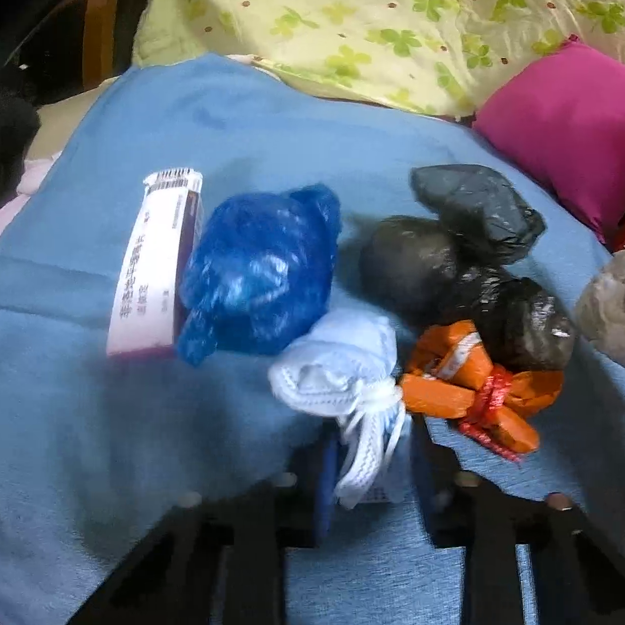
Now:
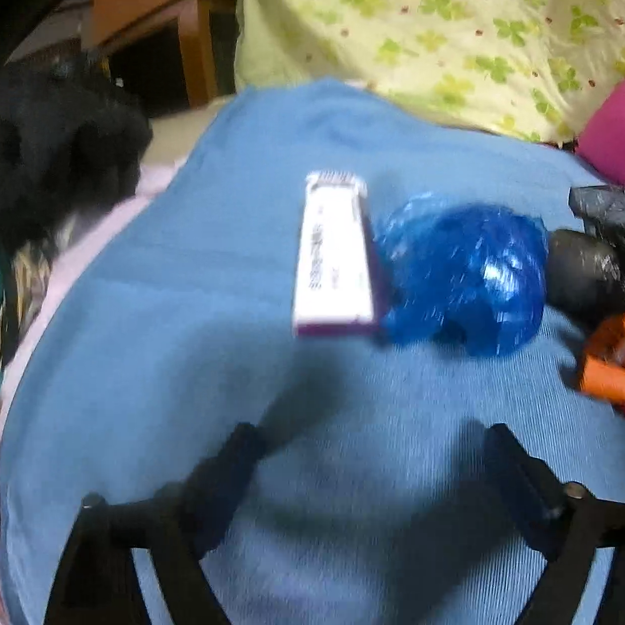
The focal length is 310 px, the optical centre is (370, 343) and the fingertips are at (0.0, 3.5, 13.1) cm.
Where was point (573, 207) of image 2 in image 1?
[415, 190]
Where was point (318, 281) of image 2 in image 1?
[129, 302]
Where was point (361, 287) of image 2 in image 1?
[165, 303]
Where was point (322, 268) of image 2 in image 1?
[133, 288]
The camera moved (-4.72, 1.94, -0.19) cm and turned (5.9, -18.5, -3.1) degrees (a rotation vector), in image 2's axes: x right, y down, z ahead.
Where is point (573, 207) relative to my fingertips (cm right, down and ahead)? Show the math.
Match in image 1: (415, 190)
Lens distortion: too large to triangulate
Depth ≈ 14.1 cm
Right of the camera ≈ 12.0 cm
Down from the camera ≈ -8.0 cm
From the fingertips = (right, down, depth) - fingertips = (12.0, -8.0, 14.1) - (0.0, 3.5, 13.1) = (12.0, -11.5, 1.0) cm
Would closing now pinch that exact spot? no
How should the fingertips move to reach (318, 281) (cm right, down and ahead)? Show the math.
Match in image 1: (129, 302)
Lens distortion: too large to triangulate
Depth ≈ 14.8 cm
Right of the camera = (x - centre x) × depth / focal length = (318 - 370) × 14.8 / 310 = -2.5 cm
Down from the camera = (y - centre y) × depth / focal length = (281 - 343) × 14.8 / 310 = -3.0 cm
From the fingertips = (right, down, depth) - fingertips = (-2.5, -3.0, 14.8) - (0.0, 3.5, 13.1) = (-2.5, -6.5, 1.7) cm
Would closing now pinch that exact spot? no
